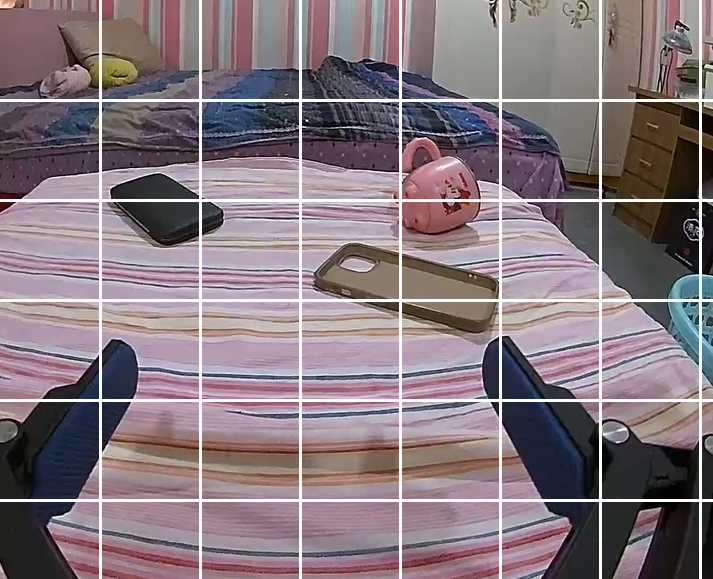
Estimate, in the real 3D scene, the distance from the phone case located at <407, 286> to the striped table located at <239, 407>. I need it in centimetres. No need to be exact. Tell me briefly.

Approximately 18cm.

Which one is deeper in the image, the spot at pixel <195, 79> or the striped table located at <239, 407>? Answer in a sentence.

The more distant is the spot at pixel <195, 79>.

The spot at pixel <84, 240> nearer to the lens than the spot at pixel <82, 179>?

Yes

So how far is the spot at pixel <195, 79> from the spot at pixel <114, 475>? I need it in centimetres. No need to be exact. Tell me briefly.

Around 201cm.

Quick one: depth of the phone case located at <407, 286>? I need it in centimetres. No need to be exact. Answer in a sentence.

It's 36cm away.

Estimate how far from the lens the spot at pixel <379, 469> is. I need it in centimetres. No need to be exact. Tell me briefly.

20cm.

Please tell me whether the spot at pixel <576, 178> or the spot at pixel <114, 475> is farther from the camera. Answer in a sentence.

The spot at pixel <576, 178> is the more distant one.

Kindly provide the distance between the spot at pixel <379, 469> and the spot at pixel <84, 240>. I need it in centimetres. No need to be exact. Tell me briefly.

Looks like 36cm.

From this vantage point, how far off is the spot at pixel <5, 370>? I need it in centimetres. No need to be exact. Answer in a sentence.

That's 21cm.

